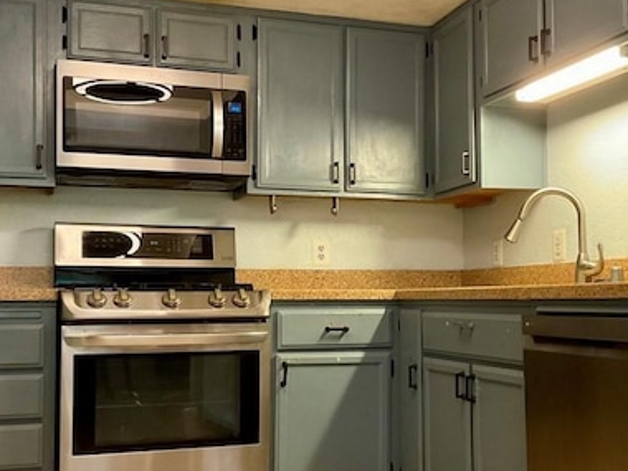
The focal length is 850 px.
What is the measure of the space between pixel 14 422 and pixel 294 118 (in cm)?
166

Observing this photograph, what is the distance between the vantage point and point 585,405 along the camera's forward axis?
6.84ft

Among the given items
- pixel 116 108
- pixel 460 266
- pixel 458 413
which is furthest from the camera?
pixel 460 266

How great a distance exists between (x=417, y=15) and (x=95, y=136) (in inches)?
58.2

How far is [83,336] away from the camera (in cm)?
298

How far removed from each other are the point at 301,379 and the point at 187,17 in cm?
156

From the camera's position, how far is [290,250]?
12.8 feet

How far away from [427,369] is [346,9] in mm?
1593

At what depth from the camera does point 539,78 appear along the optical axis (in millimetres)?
2999

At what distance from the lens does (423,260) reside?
13.4 ft

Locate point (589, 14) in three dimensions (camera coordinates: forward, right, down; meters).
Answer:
(2.72, 0.87, -0.70)

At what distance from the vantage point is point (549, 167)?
11.5ft

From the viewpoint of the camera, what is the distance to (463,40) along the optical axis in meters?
3.59

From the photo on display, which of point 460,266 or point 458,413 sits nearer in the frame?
point 458,413

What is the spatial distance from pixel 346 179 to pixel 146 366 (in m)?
1.23

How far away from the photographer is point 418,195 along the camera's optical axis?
384 centimetres

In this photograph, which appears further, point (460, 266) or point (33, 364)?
point (460, 266)

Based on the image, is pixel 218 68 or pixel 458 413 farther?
pixel 218 68

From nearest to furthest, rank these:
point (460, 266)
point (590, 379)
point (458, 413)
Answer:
point (590, 379)
point (458, 413)
point (460, 266)

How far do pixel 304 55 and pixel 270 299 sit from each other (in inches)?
45.0

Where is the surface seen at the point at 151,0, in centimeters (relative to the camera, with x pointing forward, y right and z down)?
(354, -66, -95)

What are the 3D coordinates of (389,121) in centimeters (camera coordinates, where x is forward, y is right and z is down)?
(382, 34, -51)

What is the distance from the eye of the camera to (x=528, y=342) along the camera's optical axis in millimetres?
2375
